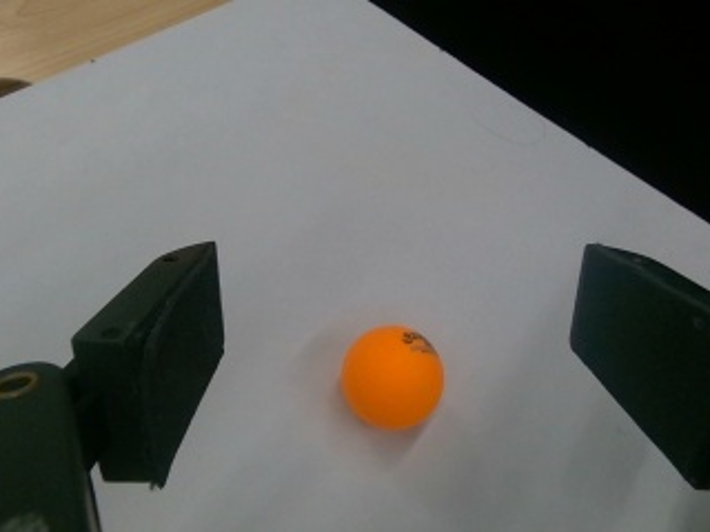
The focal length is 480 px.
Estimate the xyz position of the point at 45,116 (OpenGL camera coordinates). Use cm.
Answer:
(-15.9, 7.7, -24.3)

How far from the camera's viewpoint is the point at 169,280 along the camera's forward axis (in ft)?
0.264

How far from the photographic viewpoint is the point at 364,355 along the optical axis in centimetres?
18.2

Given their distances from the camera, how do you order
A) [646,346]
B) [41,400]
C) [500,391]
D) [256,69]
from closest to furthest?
[41,400] < [646,346] < [500,391] < [256,69]

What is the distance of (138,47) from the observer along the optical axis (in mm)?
285

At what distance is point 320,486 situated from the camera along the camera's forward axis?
18.2cm

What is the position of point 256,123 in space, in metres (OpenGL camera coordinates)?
(-0.056, 0.082, -0.274)

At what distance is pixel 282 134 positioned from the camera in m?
0.273

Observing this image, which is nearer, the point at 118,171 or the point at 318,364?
the point at 318,364

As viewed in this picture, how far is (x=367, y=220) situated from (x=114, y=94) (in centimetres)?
15.6

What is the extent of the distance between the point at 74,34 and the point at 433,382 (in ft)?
1.038

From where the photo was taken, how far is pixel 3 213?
210 mm

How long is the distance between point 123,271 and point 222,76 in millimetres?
142

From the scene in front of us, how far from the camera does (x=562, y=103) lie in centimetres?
49.0

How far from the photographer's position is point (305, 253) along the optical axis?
0.235 metres

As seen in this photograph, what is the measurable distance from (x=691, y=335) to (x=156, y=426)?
0.267 ft

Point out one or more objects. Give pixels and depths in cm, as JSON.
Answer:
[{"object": "orange ball", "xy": [391, 375], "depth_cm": 17.7}]

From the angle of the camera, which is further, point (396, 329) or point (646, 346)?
point (396, 329)
